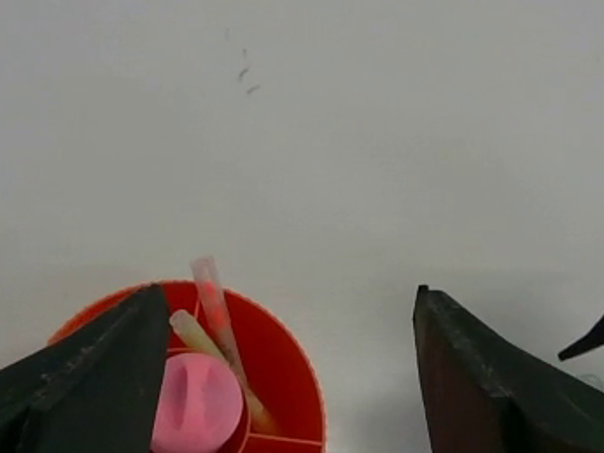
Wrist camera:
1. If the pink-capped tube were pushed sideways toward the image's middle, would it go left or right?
right
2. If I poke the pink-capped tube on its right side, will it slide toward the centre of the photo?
no
